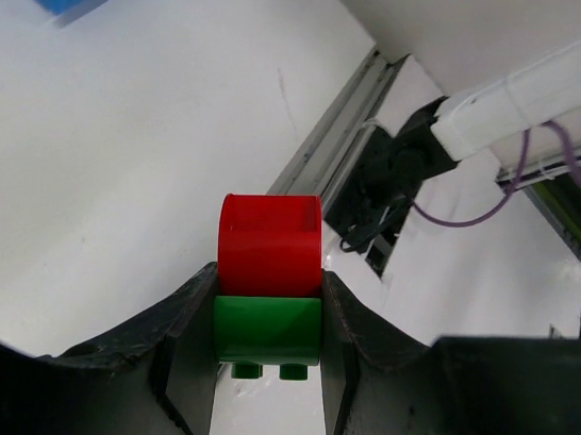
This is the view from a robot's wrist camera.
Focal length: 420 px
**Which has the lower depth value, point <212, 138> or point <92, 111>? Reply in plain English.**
Looks like point <92, 111>.

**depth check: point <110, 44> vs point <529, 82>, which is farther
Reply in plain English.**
Point <110, 44> is the more distant one.

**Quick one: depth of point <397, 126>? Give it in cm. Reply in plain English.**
Depth: 65.1 cm.

